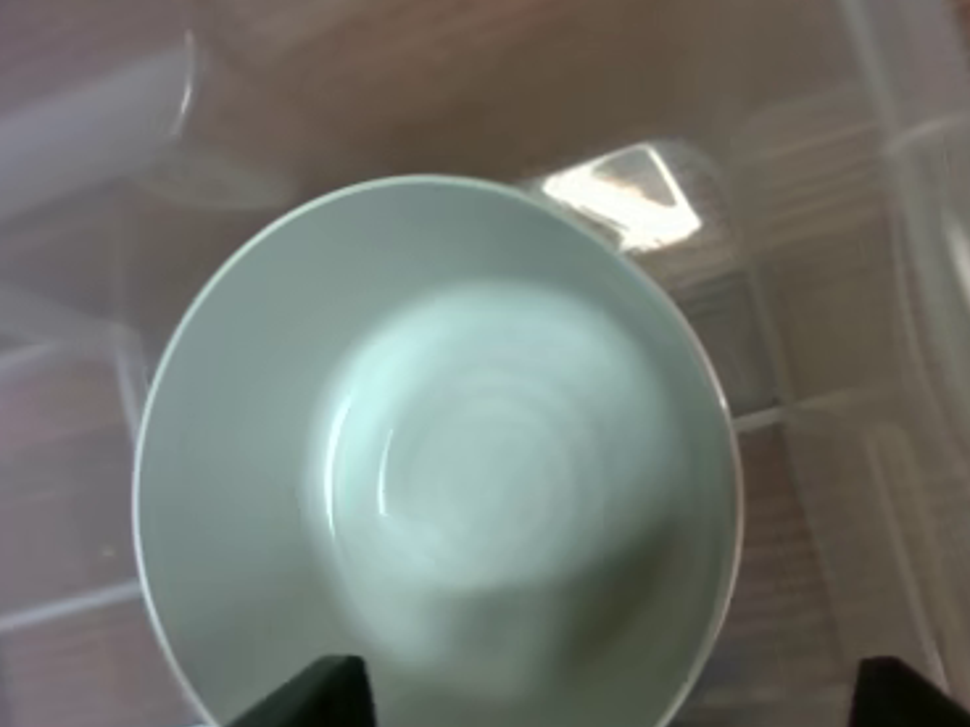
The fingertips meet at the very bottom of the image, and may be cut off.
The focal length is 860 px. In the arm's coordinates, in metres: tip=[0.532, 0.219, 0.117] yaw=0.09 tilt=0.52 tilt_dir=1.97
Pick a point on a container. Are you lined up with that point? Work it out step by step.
Container: pixel (56, 111)
Going straight down, the gripper lands at: (668, 588)
Error right in the picture ≈ -0.191 m
Error up in the picture ≈ 0.132 m
Picture right, in the arm's axes = (cos(yaw), sin(yaw)) = (cos(0.09), sin(0.09)) = (0.996, 0.090)
Picture up, in the arm's axes = (-sin(yaw), cos(yaw)) = (-0.090, 0.996)
Move = error right · picture right + error up · picture up = -0.191 · (0.996, 0.090) + 0.132 · (-0.090, 0.996) = (-0.202, 0.114) m
Goal = tip + move = (0.532, 0.219) + (-0.202, 0.114) = (0.330, 0.333) m
Distance to move = √((-0.202)² + 0.114²) = 0.232 m
Lined up (within 0.02 m)? 0.232 ≥ 0.02, so no
